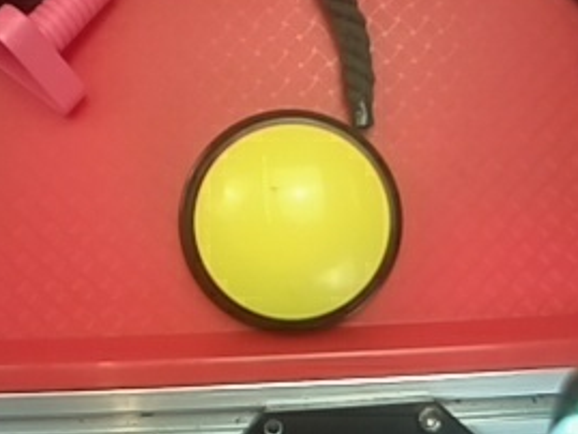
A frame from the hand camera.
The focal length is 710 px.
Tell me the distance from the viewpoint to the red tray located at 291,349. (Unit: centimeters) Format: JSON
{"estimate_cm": 27.8}

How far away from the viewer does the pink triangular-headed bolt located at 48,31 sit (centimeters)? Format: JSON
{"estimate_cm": 26.7}

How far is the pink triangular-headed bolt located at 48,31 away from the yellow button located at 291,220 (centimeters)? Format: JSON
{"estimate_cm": 11.7}

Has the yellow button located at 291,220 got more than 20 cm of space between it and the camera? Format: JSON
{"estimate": true}

